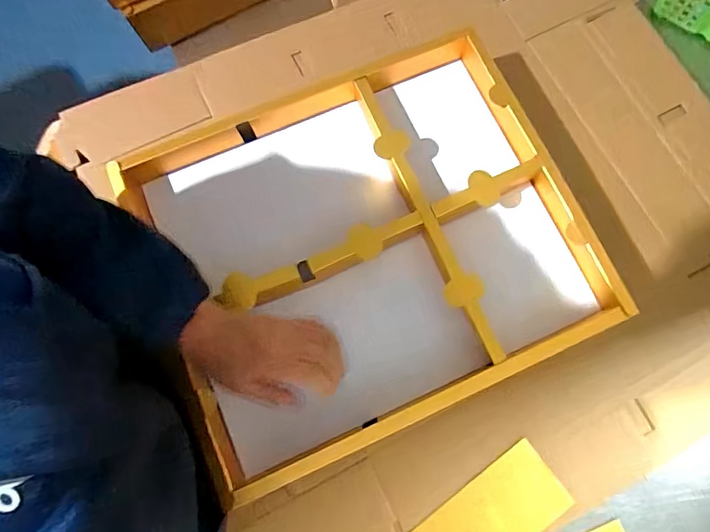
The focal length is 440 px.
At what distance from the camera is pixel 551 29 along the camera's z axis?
0.604 meters

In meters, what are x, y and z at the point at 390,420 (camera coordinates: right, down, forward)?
(0.035, 0.151, 0.426)

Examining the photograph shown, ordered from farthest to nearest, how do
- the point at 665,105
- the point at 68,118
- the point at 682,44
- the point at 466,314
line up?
the point at 682,44, the point at 68,118, the point at 665,105, the point at 466,314

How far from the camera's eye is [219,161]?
0.537m

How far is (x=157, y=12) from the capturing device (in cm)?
68.8

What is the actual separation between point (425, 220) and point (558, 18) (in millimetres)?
391

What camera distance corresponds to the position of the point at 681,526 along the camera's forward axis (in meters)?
0.533

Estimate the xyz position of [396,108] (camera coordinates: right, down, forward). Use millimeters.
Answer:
(55, -203, 565)

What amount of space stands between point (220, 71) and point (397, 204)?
0.325 metres

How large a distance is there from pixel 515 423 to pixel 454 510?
0.380 feet

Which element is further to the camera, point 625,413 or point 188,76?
point 188,76

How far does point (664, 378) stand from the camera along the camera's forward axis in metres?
0.487

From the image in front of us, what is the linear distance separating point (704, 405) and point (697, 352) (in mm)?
60

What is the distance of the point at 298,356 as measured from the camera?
15.23 inches

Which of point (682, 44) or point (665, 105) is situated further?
point (682, 44)

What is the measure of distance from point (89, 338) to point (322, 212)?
0.275 m

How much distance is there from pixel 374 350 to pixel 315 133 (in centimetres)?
27.4

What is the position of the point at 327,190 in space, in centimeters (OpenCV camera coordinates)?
(-3.0, -8.9, 51.9)

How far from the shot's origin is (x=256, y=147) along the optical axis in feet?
1.771

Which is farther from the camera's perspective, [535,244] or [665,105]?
[665,105]

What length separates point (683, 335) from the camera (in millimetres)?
500

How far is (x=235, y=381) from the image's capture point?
38.3cm

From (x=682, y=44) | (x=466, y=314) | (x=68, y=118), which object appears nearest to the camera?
(x=466, y=314)
